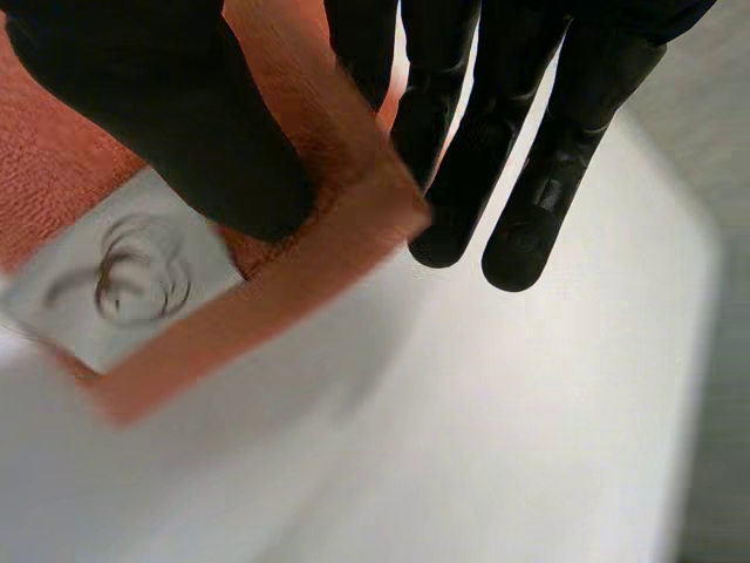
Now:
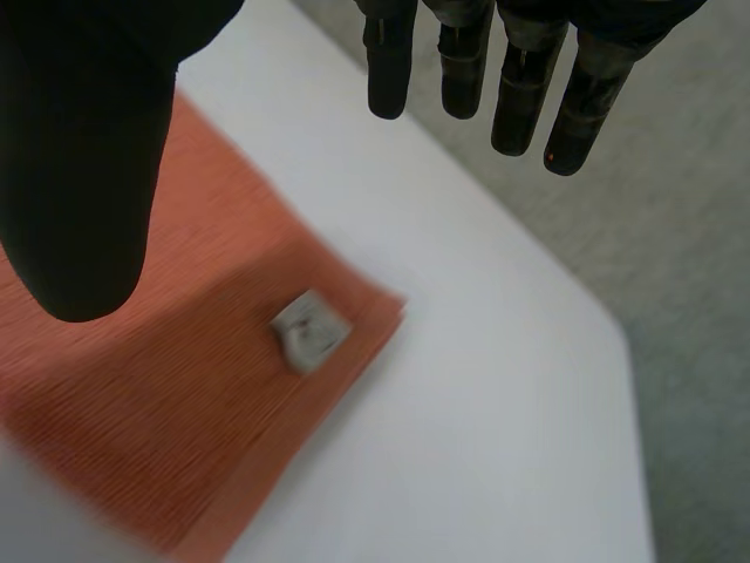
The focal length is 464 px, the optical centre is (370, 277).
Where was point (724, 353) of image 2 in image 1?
out of view
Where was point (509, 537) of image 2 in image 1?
[563, 362]
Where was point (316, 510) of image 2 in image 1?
[418, 297]
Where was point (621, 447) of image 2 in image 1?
[685, 336]
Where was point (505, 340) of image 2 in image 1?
[591, 221]
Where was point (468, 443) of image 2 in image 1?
[541, 289]
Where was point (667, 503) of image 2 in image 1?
[724, 419]
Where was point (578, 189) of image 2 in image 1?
[702, 88]
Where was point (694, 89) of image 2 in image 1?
out of view
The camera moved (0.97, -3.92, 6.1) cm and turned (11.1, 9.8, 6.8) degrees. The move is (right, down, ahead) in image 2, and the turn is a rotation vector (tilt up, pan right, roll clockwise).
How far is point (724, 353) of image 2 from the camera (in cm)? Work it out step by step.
In image 1: out of view, so can't triangulate
Estimated depth: about 58.8 cm
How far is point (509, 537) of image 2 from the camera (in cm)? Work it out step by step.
In image 1: (563, 362)
Lens distortion: small
Corrected for the turn = (563, 362) rotated by (-11.1, -9.8, -6.8) degrees = (496, 432)
Disparity in y = 432 - 537 = -105 px
Pixels from centre = 432 - 277 = 155 px
Depth = (focal length * move down - pixels from centre * move ahead) / disparity = (464 * (-3.92) - 155 * 6.1) / (-105) = (-1818.88 - 945.5) / (-105) = -2764.38 / (-105) = 26.3 cm
